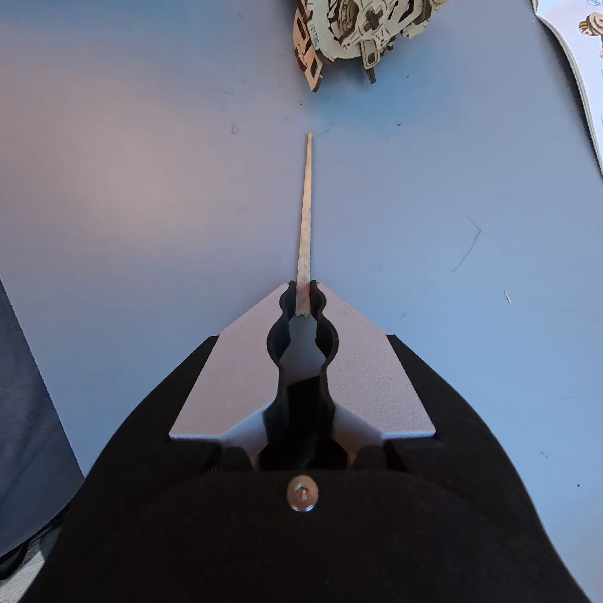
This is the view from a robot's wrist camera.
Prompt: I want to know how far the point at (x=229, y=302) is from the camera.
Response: 15.7 centimeters or so.

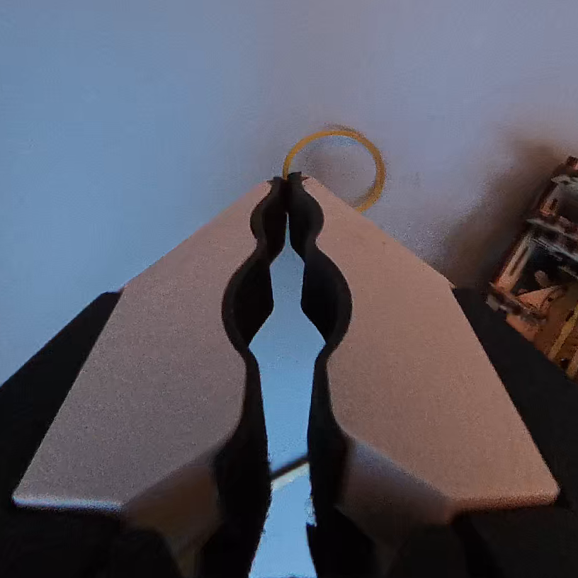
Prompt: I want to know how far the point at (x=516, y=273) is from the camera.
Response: 15.5 centimeters or so.

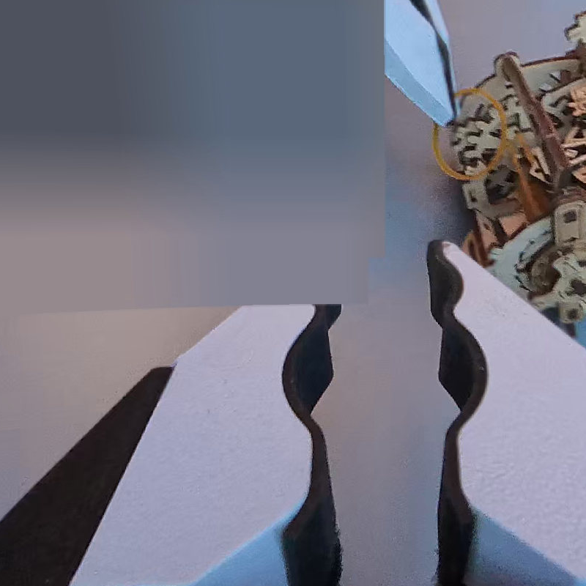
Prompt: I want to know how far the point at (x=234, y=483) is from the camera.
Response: 7.7 centimeters or so.

